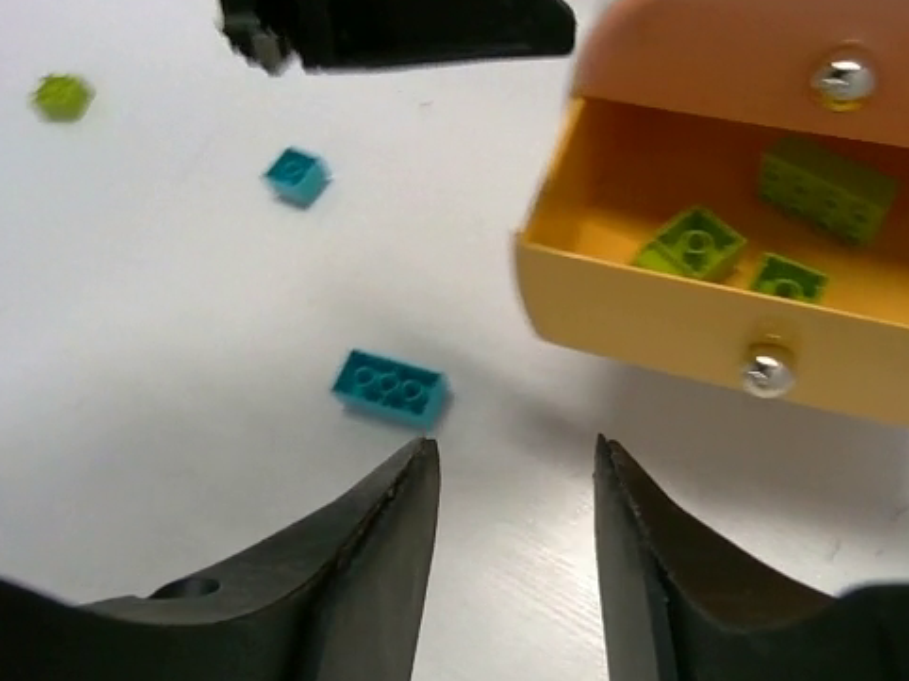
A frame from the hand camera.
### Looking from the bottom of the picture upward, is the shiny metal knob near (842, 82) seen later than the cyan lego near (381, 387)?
Yes

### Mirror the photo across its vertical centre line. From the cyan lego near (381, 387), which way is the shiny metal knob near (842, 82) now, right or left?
Left

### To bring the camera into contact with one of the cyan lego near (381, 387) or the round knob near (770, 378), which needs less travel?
The round knob

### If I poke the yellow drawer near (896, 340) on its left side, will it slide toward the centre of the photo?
No

